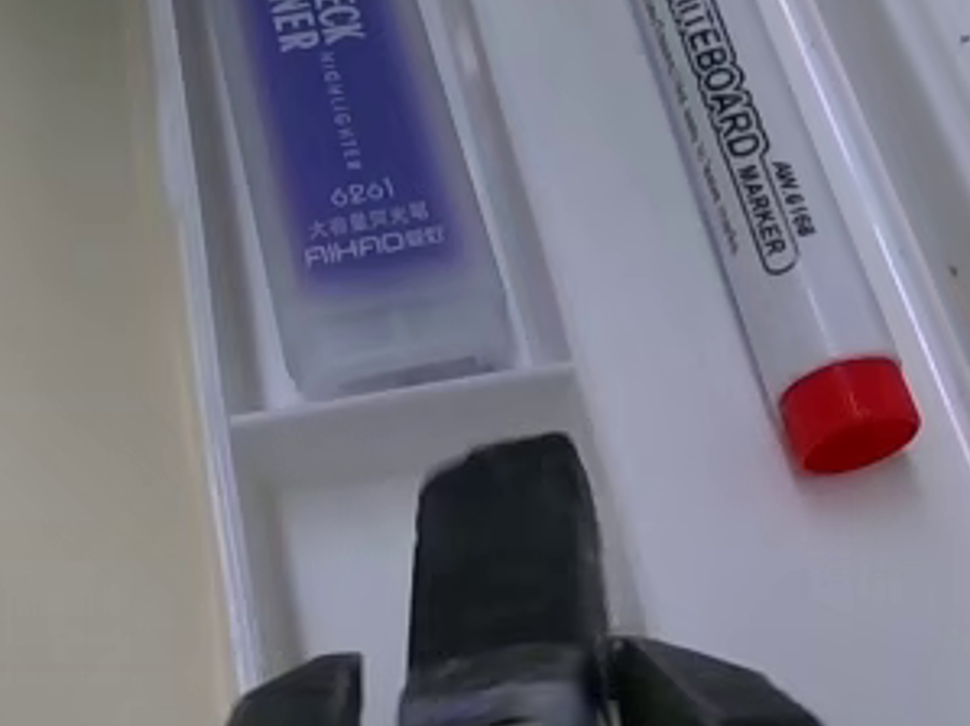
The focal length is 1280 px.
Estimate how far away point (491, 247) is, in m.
0.144
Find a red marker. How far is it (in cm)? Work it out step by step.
Pixel: (822, 345)
Endpoints: (683, 134), (789, 93)
Apparent size = sqrt((789 - 683)^2 + (134 - 93)^2) = 114 px
True size ≈ 1.3 cm
Distance = focal length * true size / apparent size = 1280 * 1.3 / 114 = 14.6 cm
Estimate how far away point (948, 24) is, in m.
0.151
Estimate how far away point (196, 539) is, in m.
0.143
